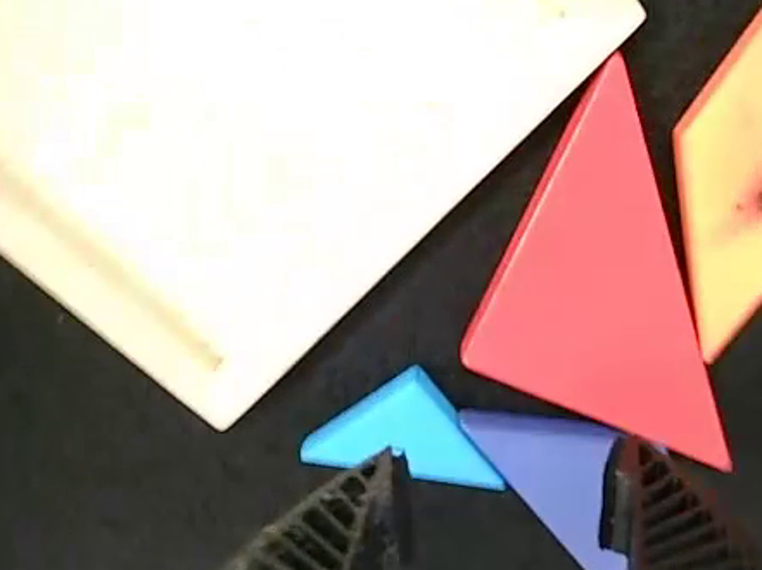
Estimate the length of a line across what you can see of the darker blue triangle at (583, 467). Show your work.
Real size ≈ 2.8 cm
Edge pixels: (534, 512), (619, 436)
Size in the image = √((619 - 534)² + (512 - 436)²) = 114 px
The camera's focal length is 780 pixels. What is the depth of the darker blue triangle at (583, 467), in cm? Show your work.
Distance from the camera = focal length × real size / size in the image = 780 × 2.8 / 114 = 19.2 cm
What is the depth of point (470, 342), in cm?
16.8
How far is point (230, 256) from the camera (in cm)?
16.4
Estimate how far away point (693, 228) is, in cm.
15.7
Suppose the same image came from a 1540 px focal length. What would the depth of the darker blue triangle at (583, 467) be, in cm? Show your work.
Distance from the camera = focal length × real size / size in the image = 1540 × 2.8 / 114 = 37.8 cm
